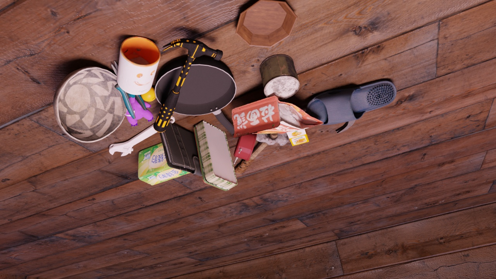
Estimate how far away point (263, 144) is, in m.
1.24
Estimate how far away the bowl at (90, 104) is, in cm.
83.8
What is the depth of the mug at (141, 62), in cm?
79.1
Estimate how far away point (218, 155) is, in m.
1.04
